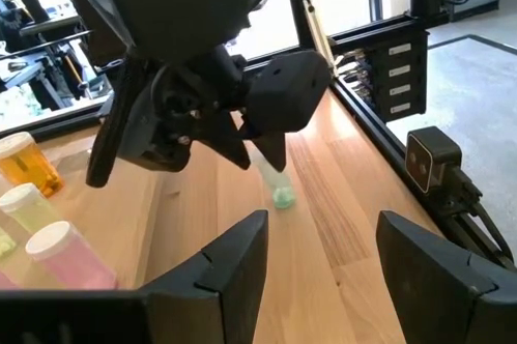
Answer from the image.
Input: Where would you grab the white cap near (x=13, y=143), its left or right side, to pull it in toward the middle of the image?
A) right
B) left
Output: A)
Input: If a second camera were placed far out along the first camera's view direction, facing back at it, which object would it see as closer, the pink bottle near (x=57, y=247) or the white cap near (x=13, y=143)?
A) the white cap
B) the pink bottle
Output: A)
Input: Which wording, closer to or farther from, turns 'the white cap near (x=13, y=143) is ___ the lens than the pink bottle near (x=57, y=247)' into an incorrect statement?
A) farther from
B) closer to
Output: B)
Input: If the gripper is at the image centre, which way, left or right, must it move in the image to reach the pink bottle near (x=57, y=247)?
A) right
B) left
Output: B)
